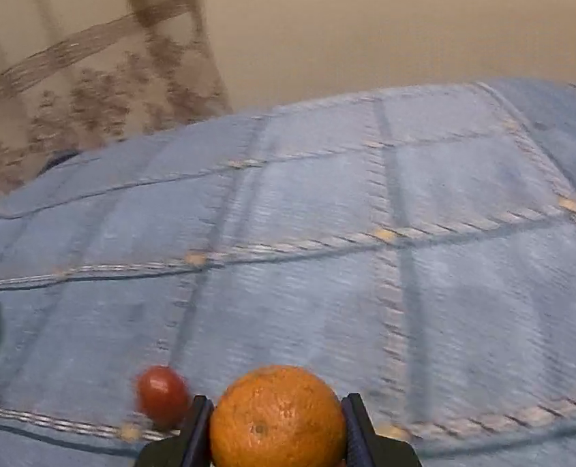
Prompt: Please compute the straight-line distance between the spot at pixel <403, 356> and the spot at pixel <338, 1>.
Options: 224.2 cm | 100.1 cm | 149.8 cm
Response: 100.1 cm

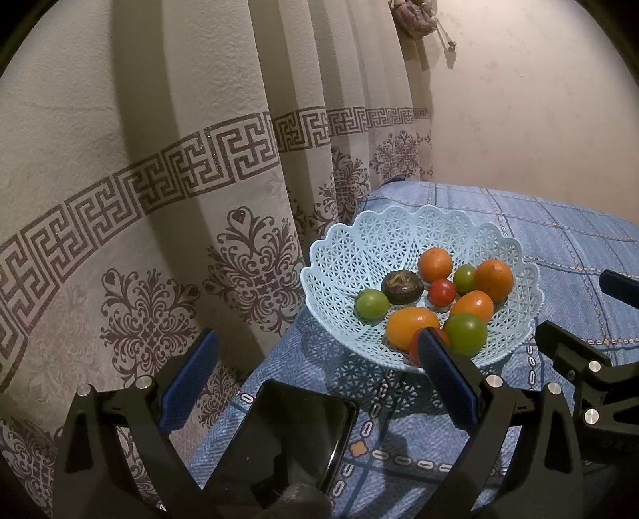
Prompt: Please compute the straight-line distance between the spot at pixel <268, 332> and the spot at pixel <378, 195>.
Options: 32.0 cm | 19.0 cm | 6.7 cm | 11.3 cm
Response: 32.0 cm

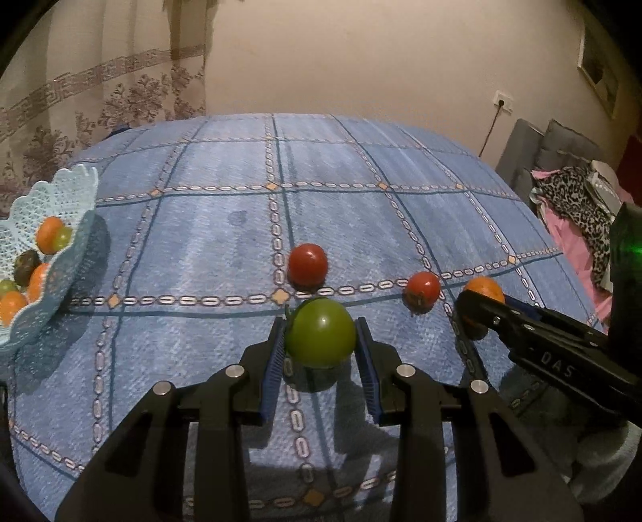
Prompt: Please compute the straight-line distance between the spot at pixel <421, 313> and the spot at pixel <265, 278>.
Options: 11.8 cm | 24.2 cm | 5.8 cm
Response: 11.8 cm

